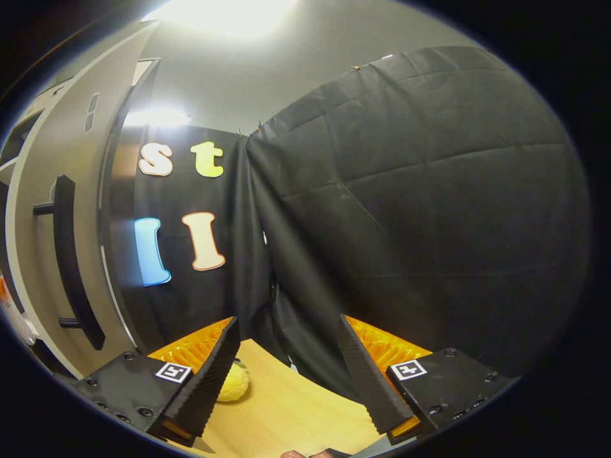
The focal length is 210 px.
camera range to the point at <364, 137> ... 631 mm
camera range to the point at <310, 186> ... 823 mm
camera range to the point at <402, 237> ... 575 mm
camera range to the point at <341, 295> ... 760 mm
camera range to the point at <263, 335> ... 959 mm
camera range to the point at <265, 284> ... 1026 mm
